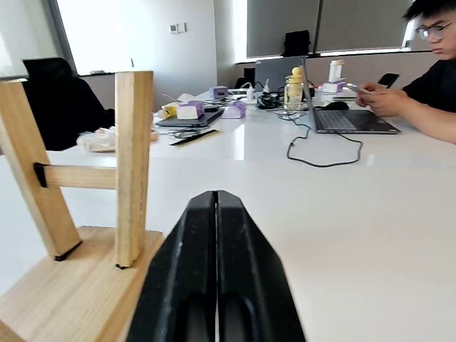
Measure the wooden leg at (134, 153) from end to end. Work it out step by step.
Physical size: about 20.2 cm
Edges: (134, 73), (134, 260)
Apparent size = 260 - 73 = 187 px
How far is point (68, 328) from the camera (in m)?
0.196
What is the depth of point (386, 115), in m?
0.745
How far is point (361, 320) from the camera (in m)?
0.213
